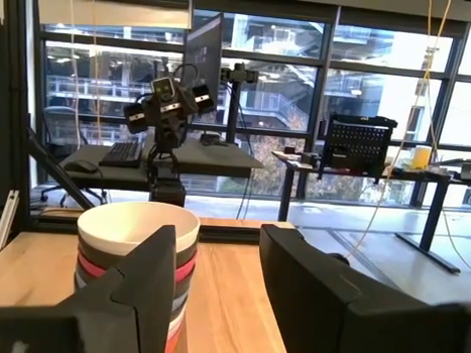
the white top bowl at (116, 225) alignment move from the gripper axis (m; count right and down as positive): (-0.114, 0.159)
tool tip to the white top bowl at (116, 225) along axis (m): 0.306
